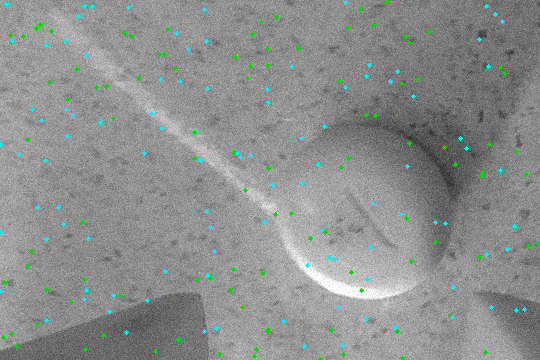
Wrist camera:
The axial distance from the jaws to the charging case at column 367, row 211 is 2.3 inches.
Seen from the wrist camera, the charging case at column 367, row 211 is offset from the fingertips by 0.4 inches right.
